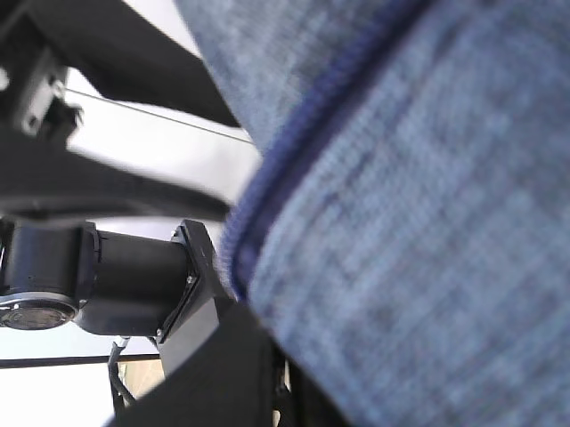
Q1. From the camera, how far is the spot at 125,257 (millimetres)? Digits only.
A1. 392

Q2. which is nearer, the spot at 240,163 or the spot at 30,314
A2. spot at 30,314

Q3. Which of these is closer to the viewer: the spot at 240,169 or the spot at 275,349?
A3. spot at 275,349

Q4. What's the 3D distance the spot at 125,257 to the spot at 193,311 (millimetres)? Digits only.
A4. 80

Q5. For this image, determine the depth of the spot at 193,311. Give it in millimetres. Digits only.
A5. 410

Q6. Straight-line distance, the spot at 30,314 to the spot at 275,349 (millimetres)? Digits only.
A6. 340

